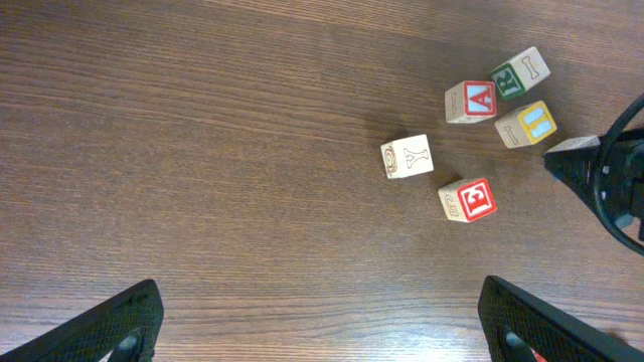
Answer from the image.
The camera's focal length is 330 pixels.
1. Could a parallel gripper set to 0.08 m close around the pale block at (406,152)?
yep
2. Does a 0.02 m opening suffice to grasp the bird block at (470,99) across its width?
nope
